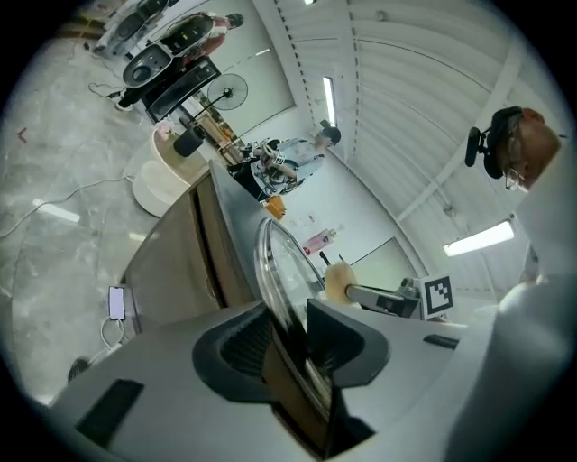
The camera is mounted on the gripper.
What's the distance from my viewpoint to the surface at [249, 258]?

~0.217 metres

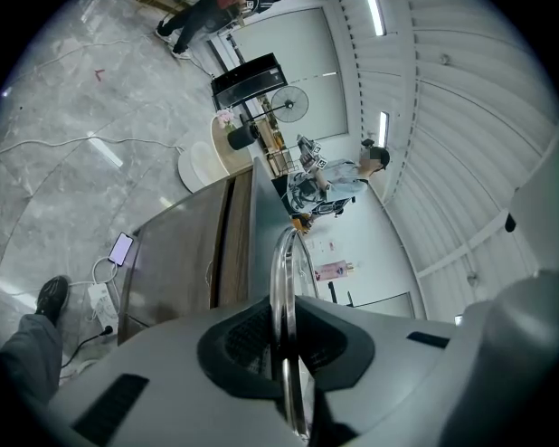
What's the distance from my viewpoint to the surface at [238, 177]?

~0.334 metres

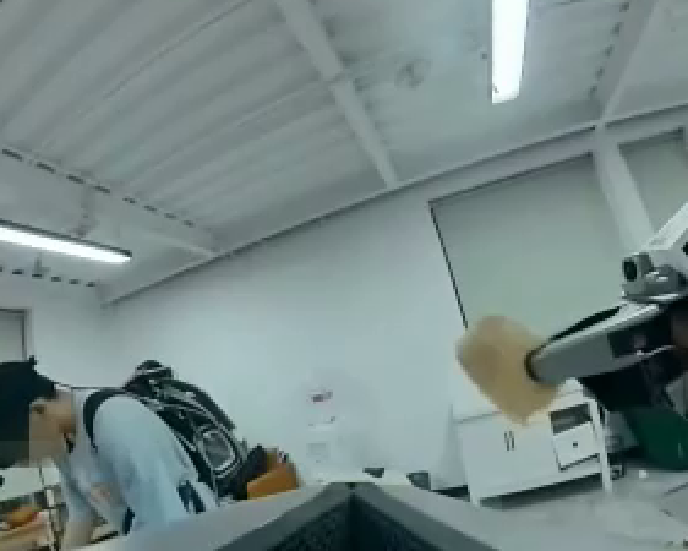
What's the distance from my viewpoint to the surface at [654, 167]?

~2.686 metres

